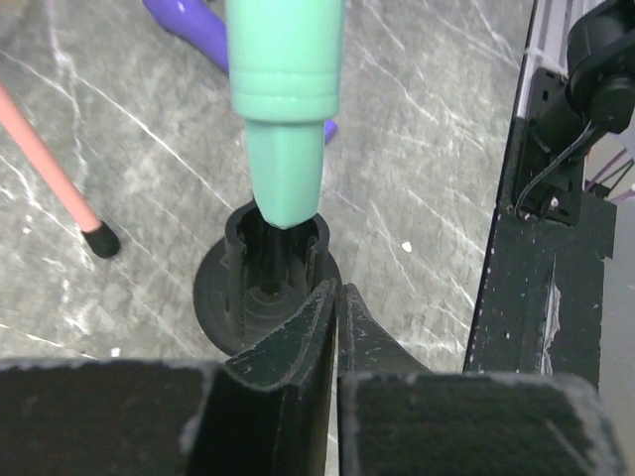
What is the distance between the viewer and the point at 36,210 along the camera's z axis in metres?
0.356

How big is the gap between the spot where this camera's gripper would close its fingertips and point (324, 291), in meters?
0.018

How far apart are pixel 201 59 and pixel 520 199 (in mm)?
343

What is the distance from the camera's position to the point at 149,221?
363mm

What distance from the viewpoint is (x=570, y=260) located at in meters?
0.388

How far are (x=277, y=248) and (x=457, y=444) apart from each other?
0.171 metres

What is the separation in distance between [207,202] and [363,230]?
13.6 cm

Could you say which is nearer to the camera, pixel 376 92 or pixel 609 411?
pixel 609 411

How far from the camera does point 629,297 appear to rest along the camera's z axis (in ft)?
1.242

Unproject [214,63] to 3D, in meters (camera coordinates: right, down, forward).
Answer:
(-0.101, -0.173, 0.437)

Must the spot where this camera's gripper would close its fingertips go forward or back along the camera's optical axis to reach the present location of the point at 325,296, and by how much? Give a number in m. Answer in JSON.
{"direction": "back", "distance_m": 0.024}

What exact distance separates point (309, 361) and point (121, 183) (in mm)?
341

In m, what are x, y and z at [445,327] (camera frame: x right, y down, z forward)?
(0.109, 0.076, 0.353)

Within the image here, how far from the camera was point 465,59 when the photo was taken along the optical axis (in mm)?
486

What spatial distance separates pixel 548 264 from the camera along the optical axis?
0.384 metres

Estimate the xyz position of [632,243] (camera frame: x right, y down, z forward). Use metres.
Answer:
(0.319, 0.005, 0.404)

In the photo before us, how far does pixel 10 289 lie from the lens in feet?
1.085

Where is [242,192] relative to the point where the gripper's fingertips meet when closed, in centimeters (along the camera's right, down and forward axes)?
(-7.2, -5.8, 23.4)

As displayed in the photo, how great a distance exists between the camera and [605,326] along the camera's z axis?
1.195 ft

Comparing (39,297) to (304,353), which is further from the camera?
(39,297)

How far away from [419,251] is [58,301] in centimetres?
28.8

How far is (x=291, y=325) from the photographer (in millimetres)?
103

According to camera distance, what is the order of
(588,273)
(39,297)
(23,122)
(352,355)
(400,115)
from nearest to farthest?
(352,355)
(23,122)
(39,297)
(588,273)
(400,115)

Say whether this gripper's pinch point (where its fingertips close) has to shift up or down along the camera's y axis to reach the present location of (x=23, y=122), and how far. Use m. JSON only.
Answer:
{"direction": "up", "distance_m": 0.090}

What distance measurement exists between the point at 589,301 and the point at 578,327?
0.030m

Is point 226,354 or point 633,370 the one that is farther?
point 633,370

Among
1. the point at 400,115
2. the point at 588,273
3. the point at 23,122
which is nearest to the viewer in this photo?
the point at 23,122
